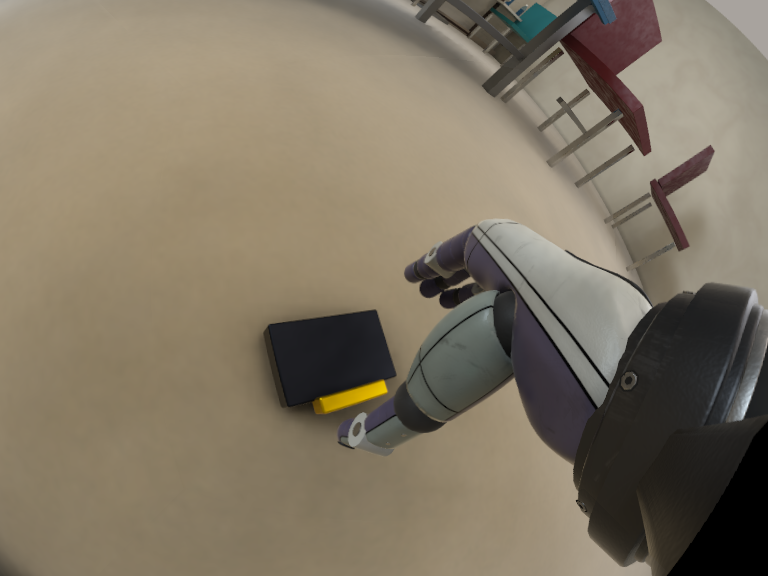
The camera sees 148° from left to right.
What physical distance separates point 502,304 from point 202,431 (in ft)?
0.647

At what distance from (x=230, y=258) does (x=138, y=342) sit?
0.100 metres

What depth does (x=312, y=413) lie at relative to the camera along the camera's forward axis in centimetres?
20.7

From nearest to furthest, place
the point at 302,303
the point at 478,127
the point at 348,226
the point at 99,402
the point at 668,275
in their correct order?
the point at 99,402 → the point at 302,303 → the point at 348,226 → the point at 478,127 → the point at 668,275

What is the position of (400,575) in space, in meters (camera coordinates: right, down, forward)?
(0.015, 0.255, 0.174)

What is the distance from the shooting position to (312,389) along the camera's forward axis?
194mm

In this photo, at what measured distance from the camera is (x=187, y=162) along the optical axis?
0.730 ft

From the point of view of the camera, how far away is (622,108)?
0.816 meters

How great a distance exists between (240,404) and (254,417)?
0.014 m

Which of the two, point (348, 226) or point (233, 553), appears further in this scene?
point (348, 226)

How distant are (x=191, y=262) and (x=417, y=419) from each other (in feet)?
0.665

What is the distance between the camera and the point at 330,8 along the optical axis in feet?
2.056

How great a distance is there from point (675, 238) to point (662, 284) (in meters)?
0.787

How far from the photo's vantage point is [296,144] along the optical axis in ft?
1.011

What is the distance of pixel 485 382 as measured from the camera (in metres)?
0.080

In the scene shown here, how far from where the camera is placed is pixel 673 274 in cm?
173.7

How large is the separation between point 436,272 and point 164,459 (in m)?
0.217

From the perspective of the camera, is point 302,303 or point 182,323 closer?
point 182,323

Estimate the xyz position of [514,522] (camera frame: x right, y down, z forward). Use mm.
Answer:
(161, 290, 261)

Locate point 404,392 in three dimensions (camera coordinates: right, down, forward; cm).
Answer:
(0.7, 3.7, 10.2)

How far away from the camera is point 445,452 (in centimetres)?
25.5

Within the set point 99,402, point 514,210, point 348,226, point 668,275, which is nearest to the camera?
point 99,402

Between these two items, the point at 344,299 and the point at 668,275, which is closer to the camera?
the point at 344,299
